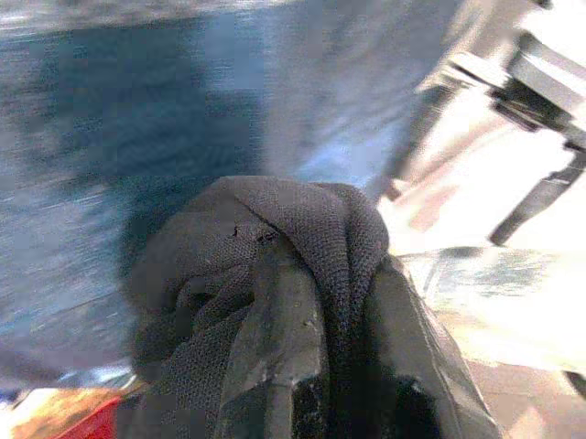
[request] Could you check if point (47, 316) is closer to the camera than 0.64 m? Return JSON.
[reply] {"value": true}
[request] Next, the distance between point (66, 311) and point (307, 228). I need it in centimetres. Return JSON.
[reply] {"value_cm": 26.7}
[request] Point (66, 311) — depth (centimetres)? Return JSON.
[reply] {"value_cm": 27.4}
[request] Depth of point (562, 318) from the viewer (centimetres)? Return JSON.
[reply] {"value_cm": 28.6}
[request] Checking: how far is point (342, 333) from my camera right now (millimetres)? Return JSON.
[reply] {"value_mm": 68}
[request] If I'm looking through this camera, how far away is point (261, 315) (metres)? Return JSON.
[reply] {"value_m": 0.067}
